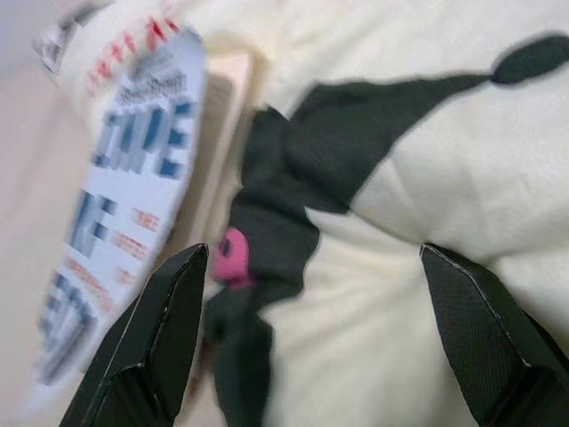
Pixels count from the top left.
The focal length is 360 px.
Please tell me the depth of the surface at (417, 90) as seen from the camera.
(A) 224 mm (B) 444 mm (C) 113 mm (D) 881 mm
C
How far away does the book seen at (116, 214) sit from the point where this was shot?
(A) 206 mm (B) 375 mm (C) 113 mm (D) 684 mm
A
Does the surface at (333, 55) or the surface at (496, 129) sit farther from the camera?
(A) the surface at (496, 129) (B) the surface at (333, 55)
B
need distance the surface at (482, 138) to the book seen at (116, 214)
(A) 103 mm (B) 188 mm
B
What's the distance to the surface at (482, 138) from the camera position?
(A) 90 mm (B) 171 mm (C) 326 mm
A
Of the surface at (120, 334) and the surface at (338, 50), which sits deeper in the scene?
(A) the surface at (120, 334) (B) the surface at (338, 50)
B
